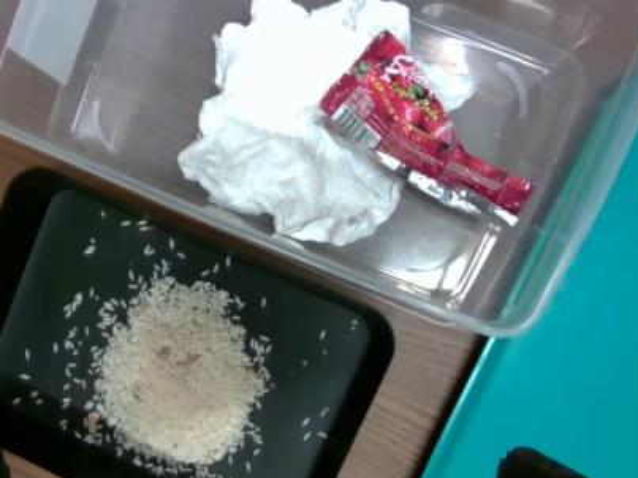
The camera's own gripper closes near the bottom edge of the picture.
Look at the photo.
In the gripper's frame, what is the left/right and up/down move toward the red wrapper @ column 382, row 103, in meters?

right by 0.077 meters; up by 0.035 meters

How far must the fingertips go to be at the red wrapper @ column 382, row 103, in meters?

about 0.273 meters

